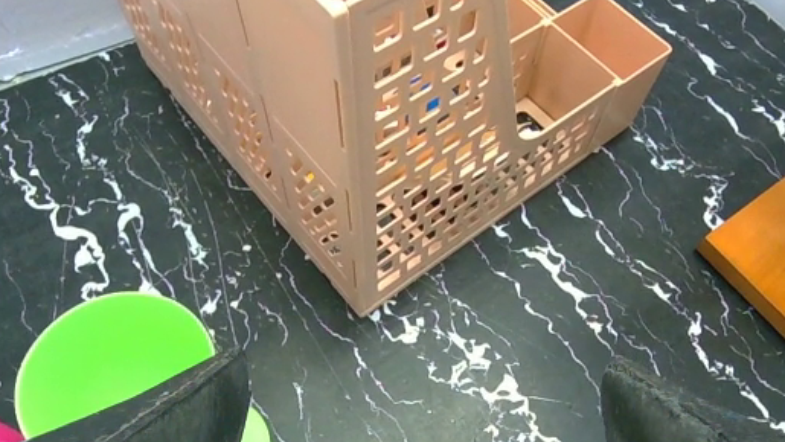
Should a stitched panorama frame go on the right or left edge to reveal more space on the side of the gripper opposite the green cup? -> right
From the viewpoint of someone looking out from the camera, is the green cup on their left or right? -> left
